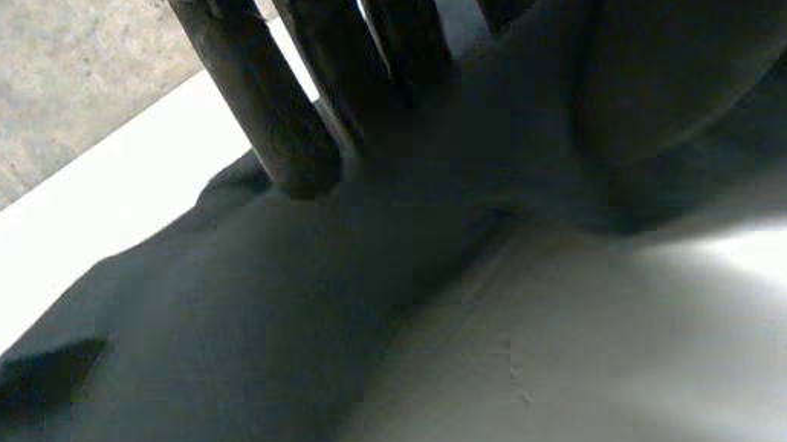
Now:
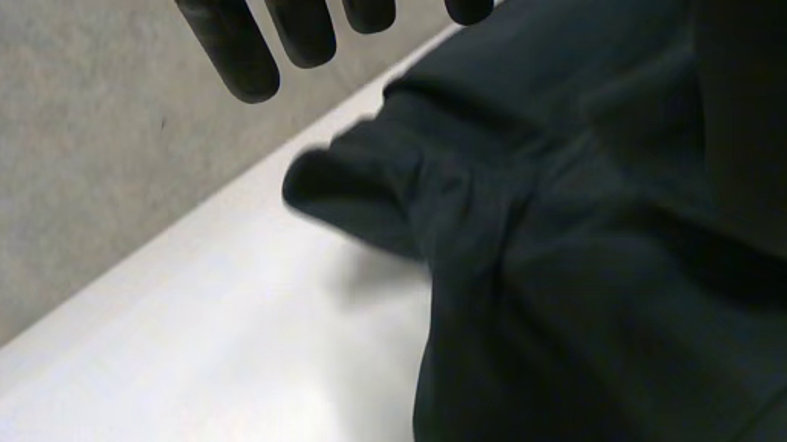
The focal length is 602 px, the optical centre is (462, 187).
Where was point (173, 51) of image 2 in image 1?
out of view
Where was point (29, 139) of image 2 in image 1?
out of view
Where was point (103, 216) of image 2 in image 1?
out of view
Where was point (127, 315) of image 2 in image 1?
out of view
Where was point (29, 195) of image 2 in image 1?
out of view
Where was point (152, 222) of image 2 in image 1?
out of view
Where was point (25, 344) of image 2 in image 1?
out of view
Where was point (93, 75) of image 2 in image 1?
out of view
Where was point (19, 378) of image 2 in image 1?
out of view
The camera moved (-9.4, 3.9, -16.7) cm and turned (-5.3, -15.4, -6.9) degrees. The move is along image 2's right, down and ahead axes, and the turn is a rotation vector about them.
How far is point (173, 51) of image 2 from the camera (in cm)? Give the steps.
Same point in image 1: out of view, so can't triangulate
Estimated depth ~ 67.1 cm
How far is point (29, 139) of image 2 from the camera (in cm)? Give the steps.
Same point in image 1: out of view, so can't triangulate
Estimated depth ~ 62.4 cm
